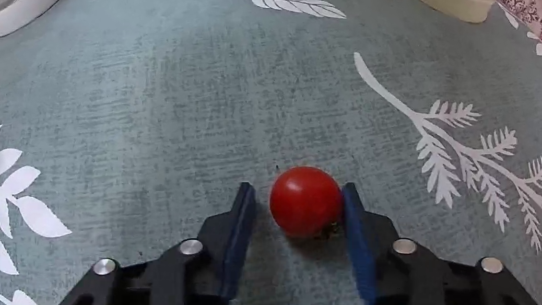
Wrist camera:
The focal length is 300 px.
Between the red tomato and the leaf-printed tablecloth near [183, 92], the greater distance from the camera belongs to the leaf-printed tablecloth.
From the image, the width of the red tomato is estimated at 2.9 centimeters.
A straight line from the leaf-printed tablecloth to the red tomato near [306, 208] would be 9.5 centimeters long.
